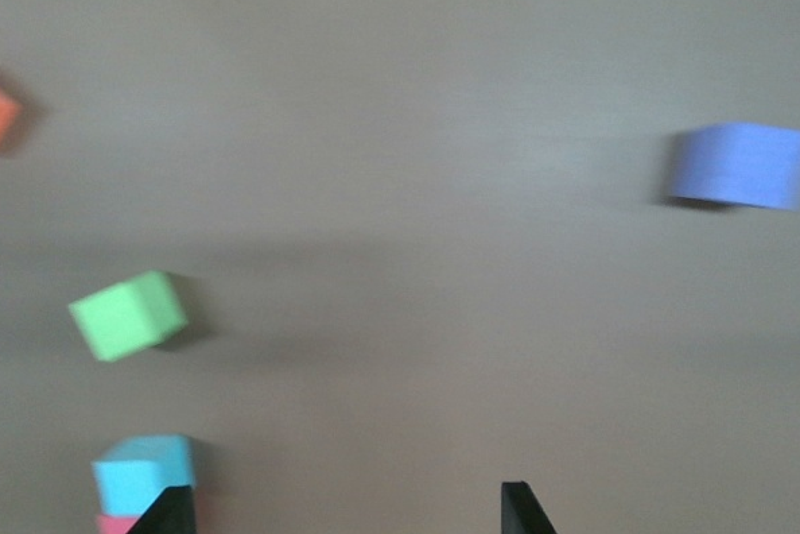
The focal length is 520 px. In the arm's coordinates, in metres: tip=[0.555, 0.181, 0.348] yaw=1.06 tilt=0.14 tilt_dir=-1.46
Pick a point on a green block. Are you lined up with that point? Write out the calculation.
Green block: at (129, 316)
Where the gripper would land: (409, 291)
Gap right in the image ≈ -0.249 m
Gap up in the image ≈ -0.012 m
Image right, in the arm's axes = (cos(yaw), sin(yaw)) = (cos(1.06), sin(1.06)) = (0.489, 0.872)
Image up, in the arm's axes = (-sin(yaw), cos(yaw)) = (-0.872, 0.489)
Move = gap right * image right + gap up * image up = -0.249 * (0.489, 0.872) + (-0.012) * (-0.872, 0.489) = (-0.111, -0.223) m
Target = tip + move = (0.555, 0.181) + (-0.111, -0.223) = (0.444, -0.042) m
Length of the move = sqrt((-0.111)^2 + (-0.223)^2) = 0.249 m
Lined up (within 0.02 m)? 0.249 >= 0.02, so no
